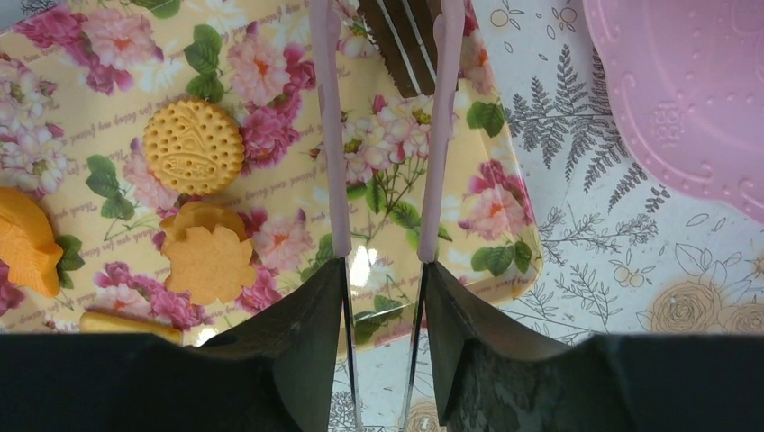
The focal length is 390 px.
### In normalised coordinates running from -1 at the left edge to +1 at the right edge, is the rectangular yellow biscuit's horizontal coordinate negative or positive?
negative

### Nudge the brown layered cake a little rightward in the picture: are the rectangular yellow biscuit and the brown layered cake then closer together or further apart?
further apart

